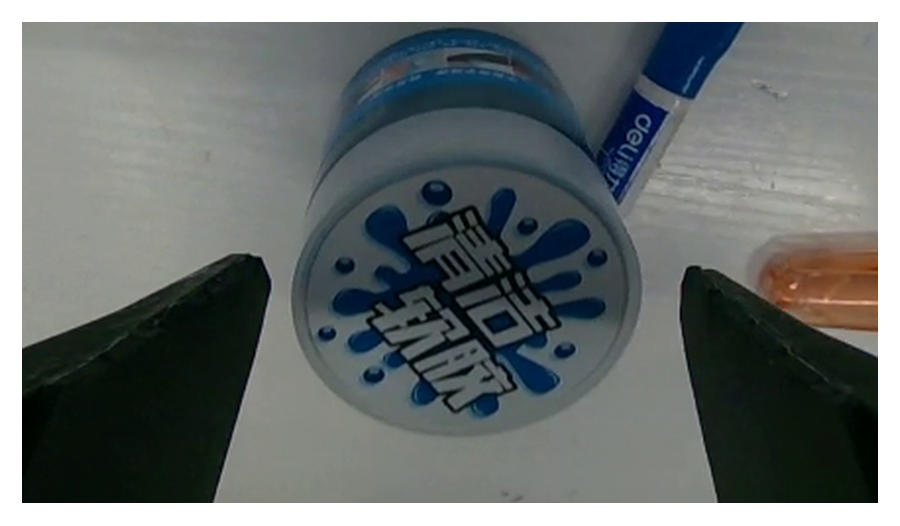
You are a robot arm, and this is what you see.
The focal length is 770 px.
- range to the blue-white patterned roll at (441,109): 14.2cm.
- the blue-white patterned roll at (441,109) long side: 8.5cm.
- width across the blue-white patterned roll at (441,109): 6.0cm.
